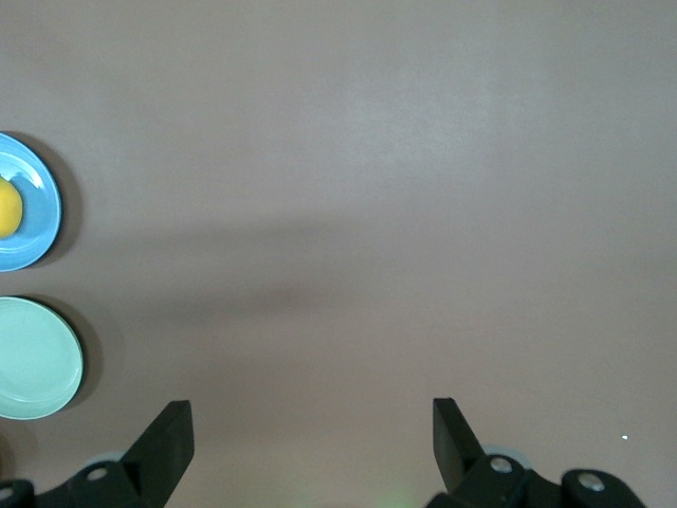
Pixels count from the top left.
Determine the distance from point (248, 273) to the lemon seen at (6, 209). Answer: 0.331 m.
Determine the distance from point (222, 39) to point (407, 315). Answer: 0.466 m.
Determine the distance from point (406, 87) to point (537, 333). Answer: 0.413 m.
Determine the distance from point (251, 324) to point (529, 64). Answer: 0.538 m.
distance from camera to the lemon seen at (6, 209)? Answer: 0.547 m.
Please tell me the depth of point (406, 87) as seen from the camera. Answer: 0.554 m.
